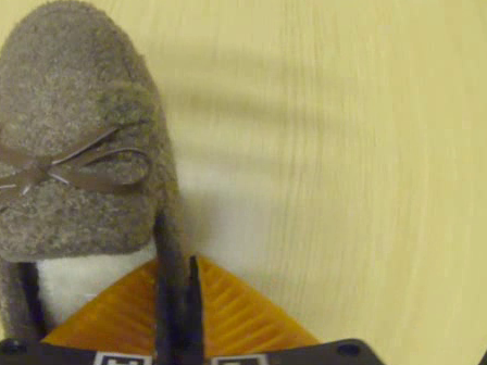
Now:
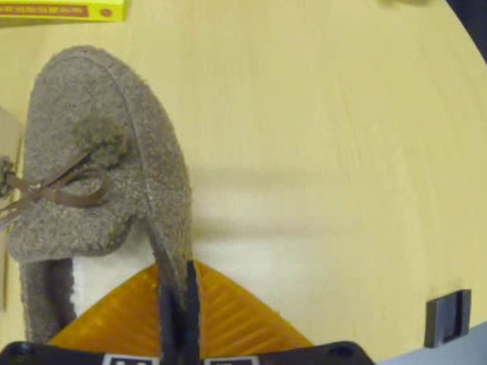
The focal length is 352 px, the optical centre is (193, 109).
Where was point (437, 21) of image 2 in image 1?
out of view
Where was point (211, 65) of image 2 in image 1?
out of view
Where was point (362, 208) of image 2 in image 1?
[283, 264]
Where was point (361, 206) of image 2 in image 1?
[282, 261]
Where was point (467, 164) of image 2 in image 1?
[479, 210]
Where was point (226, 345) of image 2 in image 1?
on the gripper
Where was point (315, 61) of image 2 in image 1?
out of view
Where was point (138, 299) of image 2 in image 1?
on the gripper
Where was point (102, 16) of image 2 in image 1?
out of view
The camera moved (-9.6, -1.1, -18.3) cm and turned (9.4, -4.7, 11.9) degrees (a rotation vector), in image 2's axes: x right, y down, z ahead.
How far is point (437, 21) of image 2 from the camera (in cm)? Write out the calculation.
In image 1: out of view, so can't triangulate
Estimated depth: about 48.9 cm
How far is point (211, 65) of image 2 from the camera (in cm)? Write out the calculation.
In image 1: out of view, so can't triangulate
Estimated depth: about 44.9 cm
